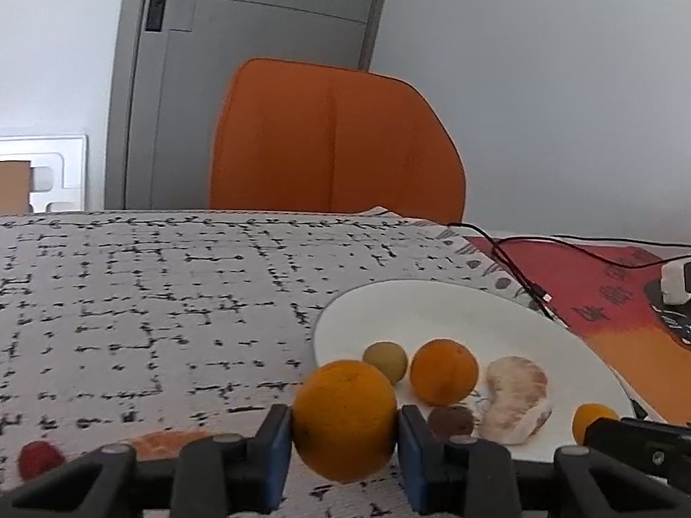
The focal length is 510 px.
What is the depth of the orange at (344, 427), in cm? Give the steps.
Physical span: about 3.5 cm
Endpoints: (344, 360), (344, 482)
Span in the image = 482 - 360 = 122 px
Depth = focal length * physical span / span in the image = 510 * 3.5 / 122 = 14.6 cm
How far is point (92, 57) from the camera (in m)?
1.342
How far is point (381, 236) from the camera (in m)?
0.547
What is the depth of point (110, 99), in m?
1.430
